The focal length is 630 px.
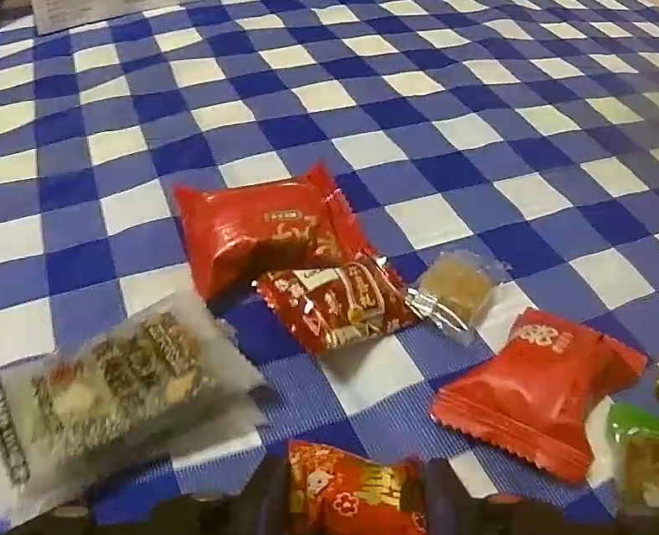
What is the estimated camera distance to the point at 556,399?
16.4 cm

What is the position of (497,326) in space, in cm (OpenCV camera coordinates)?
(5.9, 2.0, 21.4)

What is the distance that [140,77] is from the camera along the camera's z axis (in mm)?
342

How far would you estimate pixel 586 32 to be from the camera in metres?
0.436

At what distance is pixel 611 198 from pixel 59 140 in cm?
27.2

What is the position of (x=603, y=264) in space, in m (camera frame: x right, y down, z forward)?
(0.112, -0.003, 0.240)

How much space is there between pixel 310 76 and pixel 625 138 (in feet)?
0.592

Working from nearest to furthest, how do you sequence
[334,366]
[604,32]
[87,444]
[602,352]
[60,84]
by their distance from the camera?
[87,444] < [602,352] < [334,366] < [60,84] < [604,32]

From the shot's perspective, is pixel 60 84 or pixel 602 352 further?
pixel 60 84

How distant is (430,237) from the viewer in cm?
24.7

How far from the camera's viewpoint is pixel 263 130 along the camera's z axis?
301 millimetres

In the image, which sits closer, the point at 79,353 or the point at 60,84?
the point at 79,353

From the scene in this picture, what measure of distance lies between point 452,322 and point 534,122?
168 mm

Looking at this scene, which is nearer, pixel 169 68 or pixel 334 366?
pixel 334 366

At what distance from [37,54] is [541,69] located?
0.329m

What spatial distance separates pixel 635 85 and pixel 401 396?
0.307 meters

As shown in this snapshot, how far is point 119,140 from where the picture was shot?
29.4 cm

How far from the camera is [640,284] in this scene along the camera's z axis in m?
0.232

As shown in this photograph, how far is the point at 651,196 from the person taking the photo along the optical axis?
11.01 inches

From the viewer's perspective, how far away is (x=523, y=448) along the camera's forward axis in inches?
6.46

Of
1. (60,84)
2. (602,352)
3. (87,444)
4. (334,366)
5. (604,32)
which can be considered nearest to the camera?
(87,444)

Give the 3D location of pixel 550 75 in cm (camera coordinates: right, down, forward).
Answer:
(13.8, -12.4, 36.9)

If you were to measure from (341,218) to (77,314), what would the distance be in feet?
0.337
